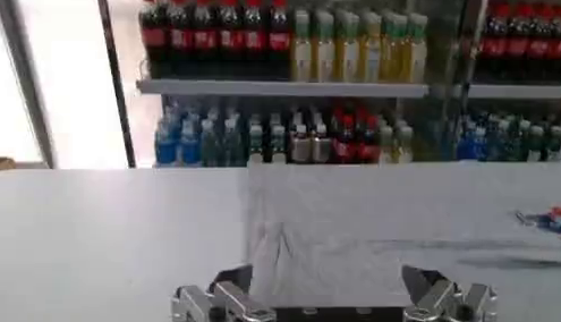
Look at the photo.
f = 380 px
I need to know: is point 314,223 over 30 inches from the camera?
no
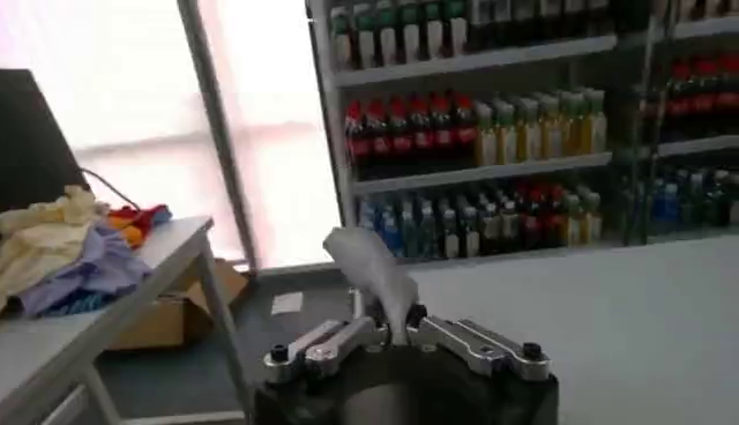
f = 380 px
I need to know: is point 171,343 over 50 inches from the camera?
yes
